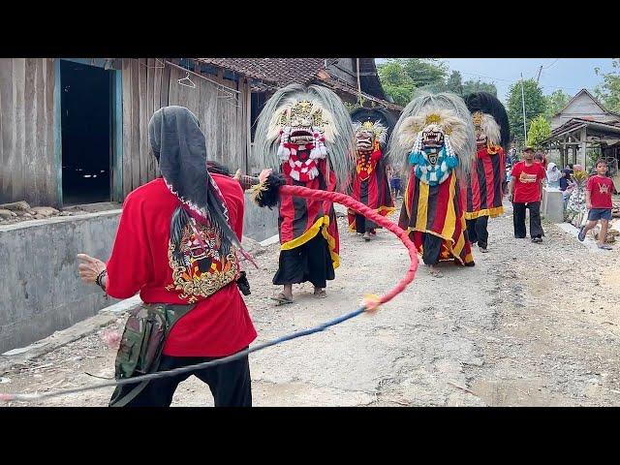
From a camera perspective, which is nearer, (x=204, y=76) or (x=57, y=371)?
(x=57, y=371)

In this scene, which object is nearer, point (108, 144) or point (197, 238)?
point (197, 238)

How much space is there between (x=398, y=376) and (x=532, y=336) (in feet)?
5.21

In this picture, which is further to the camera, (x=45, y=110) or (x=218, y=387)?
(x=45, y=110)

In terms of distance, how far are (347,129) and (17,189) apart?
3324mm

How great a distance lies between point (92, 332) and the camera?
578 centimetres

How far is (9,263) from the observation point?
5117 mm

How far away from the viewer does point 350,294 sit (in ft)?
23.0

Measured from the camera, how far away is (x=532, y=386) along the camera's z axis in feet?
14.5

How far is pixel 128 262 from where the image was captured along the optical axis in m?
2.62

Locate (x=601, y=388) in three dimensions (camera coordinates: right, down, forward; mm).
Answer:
(1909, 1026, 4383)

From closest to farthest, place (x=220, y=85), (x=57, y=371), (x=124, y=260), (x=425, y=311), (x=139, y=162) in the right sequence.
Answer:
(x=124, y=260) → (x=57, y=371) → (x=425, y=311) → (x=139, y=162) → (x=220, y=85)

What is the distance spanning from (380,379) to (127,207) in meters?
2.47

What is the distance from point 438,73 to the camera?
37844 mm

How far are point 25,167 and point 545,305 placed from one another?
17.5ft

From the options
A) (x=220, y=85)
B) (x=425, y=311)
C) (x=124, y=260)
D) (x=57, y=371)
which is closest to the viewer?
(x=124, y=260)

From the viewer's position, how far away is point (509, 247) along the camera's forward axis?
33.5ft

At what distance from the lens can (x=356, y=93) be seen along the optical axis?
16.2 m

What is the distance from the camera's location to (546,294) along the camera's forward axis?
7.12 metres

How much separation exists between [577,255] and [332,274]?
4484 millimetres

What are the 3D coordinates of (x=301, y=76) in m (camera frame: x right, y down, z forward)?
(-0.19, -3.62, 15.46)

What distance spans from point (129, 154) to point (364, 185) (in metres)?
4.02

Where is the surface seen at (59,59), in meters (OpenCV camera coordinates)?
(-2.68, -1.85, 7.16)
